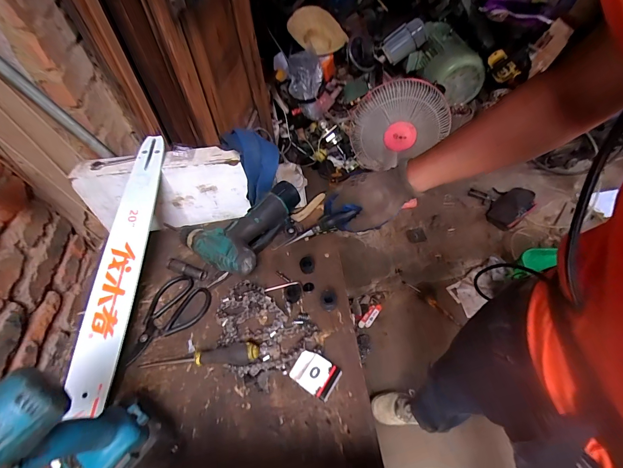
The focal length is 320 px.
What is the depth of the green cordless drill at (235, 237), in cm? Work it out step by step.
Edges: (186, 245), (298, 191)
Physical size: about 23.3 cm
Apparent size = sqrt((298 - 186)^2 + (245 - 191)^2) = 124 px
Distance from the camera = focal length * physical size / apparent size = 320 * 23.3 / 124 = 60.1 cm
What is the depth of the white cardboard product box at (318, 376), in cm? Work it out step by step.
Edges: (295, 362), (335, 386)
Physical size: about 6.7 cm
Apparent size = sqrt((335 - 295)^2 + (386 - 362)^2) = 47 px
Distance from the camera = focal length * physical size / apparent size = 320 * 6.7 / 47 = 45.6 cm
